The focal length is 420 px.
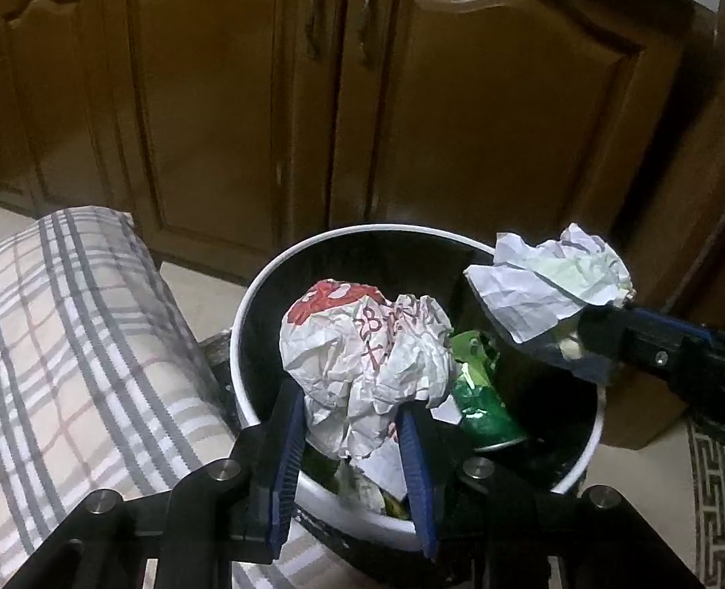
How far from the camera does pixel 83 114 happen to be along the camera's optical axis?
695 millimetres

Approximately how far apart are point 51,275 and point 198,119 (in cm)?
50.4

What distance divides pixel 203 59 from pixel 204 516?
0.68 m

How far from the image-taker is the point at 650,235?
0.54 metres

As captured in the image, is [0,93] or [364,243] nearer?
[364,243]

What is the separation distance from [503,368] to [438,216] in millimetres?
425

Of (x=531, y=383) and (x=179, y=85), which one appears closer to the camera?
(x=531, y=383)

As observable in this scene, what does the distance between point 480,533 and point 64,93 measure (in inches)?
39.21

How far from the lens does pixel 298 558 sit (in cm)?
15.1

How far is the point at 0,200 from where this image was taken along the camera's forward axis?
1.00 meters

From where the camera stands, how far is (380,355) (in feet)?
0.38

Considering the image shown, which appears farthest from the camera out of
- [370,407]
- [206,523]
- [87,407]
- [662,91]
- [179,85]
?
[179,85]

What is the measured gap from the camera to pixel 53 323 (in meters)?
0.21

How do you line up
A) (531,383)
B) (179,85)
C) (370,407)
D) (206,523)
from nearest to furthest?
(206,523) < (370,407) < (531,383) < (179,85)

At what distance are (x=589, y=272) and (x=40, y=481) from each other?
0.925 feet

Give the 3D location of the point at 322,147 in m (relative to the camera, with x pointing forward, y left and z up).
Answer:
(0.626, 0.059, 0.222)

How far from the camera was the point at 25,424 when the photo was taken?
0.17 m

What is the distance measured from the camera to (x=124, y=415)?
183 mm

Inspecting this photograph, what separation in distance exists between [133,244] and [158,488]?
22.7 centimetres

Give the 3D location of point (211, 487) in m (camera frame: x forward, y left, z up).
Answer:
(0.071, 0.028, -0.036)

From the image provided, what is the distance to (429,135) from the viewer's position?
1.862 ft

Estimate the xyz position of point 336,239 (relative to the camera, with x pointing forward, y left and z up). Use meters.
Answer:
(0.280, 0.017, 0.036)

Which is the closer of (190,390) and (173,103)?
(190,390)
